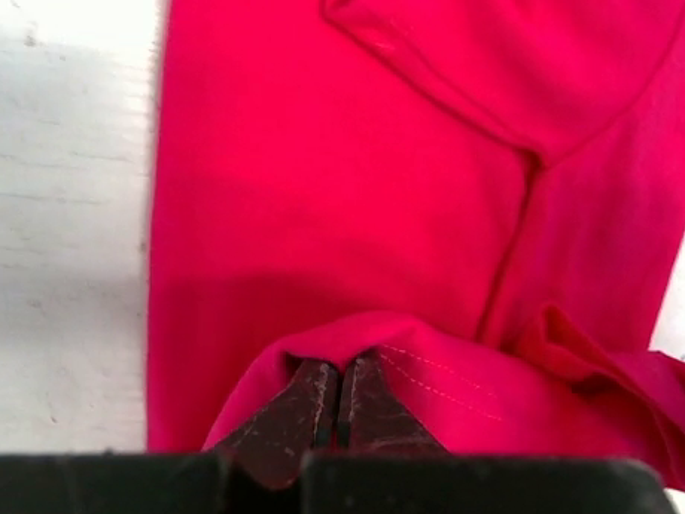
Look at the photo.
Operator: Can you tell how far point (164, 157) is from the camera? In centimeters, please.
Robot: 17.6 cm
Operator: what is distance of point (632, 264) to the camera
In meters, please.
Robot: 0.242 m
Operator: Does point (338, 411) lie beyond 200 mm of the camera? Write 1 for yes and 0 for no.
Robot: 0
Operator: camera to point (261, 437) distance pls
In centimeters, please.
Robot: 8.6 cm
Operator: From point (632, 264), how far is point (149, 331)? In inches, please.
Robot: 7.6 in
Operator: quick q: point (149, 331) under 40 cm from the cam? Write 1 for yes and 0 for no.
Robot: 1
